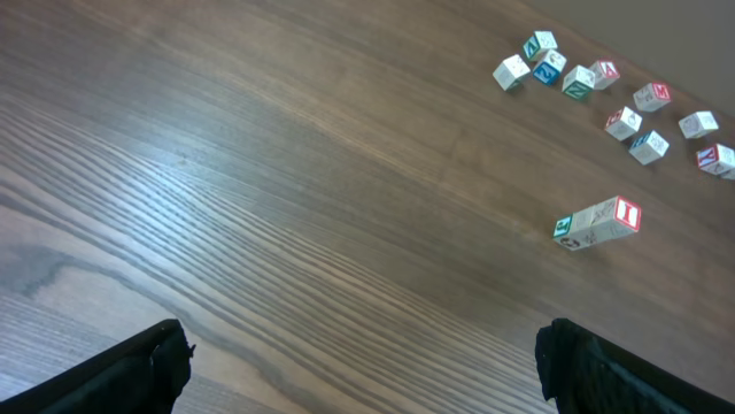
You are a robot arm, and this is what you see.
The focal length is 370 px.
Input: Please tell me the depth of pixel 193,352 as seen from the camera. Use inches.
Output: 13 inches.
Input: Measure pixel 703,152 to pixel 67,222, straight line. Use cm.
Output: 82 centimetres.
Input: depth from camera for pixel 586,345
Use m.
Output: 0.08 metres.
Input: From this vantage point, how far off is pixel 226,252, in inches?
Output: 14 inches.
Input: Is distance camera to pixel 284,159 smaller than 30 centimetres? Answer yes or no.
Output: No.
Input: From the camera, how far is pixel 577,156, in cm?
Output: 51 centimetres.
